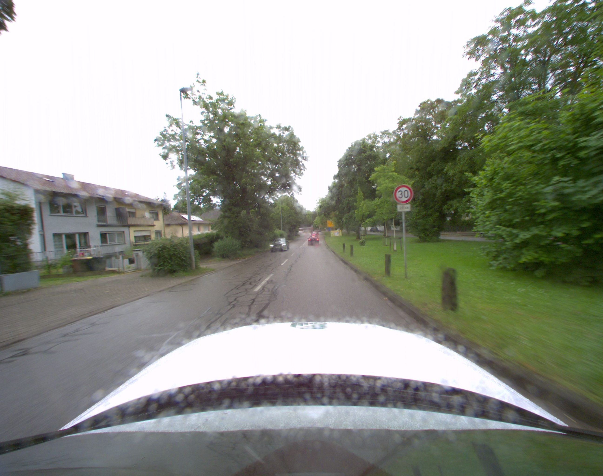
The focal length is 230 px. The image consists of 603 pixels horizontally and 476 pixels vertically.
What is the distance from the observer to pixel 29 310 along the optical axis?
5477 mm

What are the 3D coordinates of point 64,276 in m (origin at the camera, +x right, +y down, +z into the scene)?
(-12.19, 1.99, 11.38)

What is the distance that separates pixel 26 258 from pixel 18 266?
0.30 metres

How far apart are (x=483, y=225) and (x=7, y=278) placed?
16.5m

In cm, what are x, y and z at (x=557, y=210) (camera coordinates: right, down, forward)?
(631, -64, 565)

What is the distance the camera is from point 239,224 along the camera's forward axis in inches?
744

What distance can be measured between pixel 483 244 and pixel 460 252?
17.2 feet

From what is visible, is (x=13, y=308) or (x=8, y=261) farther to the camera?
(x=8, y=261)

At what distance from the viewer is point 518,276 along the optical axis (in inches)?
273

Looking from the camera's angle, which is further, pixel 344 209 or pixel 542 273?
pixel 344 209

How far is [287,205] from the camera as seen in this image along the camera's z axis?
65.5 m

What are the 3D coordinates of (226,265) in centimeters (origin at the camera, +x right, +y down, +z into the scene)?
(-489, 174, 1400)

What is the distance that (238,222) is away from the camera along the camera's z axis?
62.7ft

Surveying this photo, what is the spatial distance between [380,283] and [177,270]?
932 centimetres

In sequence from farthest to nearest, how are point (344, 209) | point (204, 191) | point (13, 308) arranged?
1. point (344, 209)
2. point (204, 191)
3. point (13, 308)

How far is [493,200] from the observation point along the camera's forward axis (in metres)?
7.97

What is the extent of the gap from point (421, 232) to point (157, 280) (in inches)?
964

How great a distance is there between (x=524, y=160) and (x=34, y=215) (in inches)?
642

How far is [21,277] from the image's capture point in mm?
7378

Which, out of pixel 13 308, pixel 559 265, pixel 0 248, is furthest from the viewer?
pixel 0 248

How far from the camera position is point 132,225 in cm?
2683

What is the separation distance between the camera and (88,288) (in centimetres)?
769

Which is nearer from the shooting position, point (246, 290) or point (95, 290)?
point (246, 290)
